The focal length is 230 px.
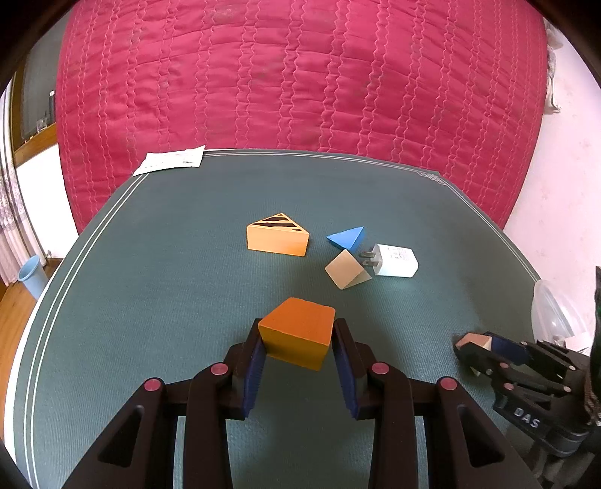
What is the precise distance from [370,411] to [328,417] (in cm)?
7.7

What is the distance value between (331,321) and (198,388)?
0.069m

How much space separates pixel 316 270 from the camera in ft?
0.740

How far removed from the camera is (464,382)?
0.477 feet

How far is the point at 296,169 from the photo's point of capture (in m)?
0.406

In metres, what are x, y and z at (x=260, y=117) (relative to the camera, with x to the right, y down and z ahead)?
(-0.096, -0.337, 0.451)

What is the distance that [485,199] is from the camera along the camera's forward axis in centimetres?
63.1

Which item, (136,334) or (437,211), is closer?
(136,334)

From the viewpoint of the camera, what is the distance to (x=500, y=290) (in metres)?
0.237

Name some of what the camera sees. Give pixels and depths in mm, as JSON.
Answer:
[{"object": "pale wood cube", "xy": [474, 340], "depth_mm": 159}]

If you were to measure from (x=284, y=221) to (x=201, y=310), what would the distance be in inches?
4.54

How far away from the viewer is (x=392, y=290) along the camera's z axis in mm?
217

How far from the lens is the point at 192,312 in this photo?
0.172 m

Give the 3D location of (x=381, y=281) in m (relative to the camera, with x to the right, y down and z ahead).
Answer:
(0.080, 0.018, 0.225)

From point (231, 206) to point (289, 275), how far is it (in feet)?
0.471

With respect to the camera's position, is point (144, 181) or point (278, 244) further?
point (144, 181)

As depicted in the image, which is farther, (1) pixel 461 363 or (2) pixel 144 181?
(2) pixel 144 181

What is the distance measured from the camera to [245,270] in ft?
0.700
